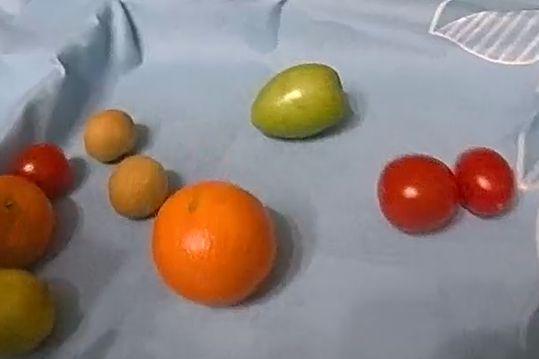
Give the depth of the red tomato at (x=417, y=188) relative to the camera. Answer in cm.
19.1
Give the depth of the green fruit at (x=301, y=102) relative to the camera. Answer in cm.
23.1
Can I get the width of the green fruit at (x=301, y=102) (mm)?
44
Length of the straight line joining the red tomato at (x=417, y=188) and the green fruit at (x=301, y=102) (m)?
0.069
